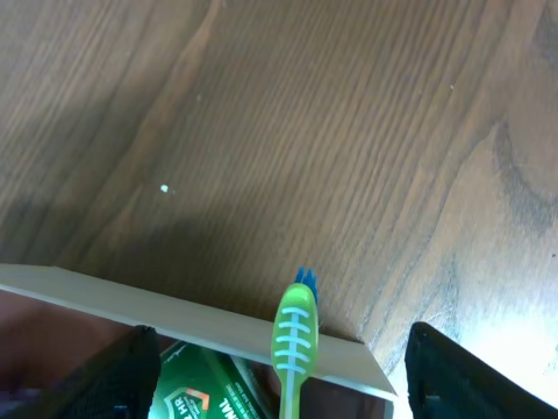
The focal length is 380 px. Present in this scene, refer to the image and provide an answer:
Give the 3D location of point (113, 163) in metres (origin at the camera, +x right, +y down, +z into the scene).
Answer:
(-0.106, -0.029, 0.238)

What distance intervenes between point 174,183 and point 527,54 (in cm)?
22.0

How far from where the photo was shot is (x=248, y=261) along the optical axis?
0.215 m

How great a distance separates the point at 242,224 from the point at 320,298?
0.061 metres

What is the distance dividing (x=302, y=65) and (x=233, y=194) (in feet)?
0.300

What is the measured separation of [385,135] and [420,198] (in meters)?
0.041

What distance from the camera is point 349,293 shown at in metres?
0.205

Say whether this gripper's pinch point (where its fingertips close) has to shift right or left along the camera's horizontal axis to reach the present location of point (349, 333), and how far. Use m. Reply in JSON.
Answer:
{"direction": "right", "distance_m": 0.040}

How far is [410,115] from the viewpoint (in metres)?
0.220

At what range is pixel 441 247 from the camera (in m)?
0.203

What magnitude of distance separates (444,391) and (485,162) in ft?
0.553

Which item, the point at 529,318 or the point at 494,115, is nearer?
the point at 529,318

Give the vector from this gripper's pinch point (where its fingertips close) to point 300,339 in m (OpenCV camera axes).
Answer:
(0.008, 0.000, 0.005)

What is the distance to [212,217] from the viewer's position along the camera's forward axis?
22.3 centimetres

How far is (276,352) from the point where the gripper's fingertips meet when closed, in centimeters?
0.9

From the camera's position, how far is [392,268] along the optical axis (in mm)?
205

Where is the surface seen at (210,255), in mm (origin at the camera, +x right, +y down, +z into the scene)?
(-40, 27, 219)

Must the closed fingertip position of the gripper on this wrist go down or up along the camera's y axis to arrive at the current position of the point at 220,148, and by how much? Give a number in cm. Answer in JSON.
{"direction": "up", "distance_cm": 7.1}

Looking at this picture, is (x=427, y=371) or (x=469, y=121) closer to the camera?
(x=427, y=371)

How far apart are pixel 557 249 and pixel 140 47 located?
10.92 inches

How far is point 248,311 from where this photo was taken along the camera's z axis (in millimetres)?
210

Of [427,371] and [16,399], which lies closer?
[427,371]

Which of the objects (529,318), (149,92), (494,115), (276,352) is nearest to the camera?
(276,352)

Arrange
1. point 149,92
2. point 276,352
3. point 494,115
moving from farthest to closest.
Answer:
1. point 149,92
2. point 494,115
3. point 276,352

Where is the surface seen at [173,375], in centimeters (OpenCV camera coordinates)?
(-5.0, 7.8, 17.6)

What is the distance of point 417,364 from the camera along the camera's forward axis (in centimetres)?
8.7

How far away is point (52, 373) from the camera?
0.697 feet
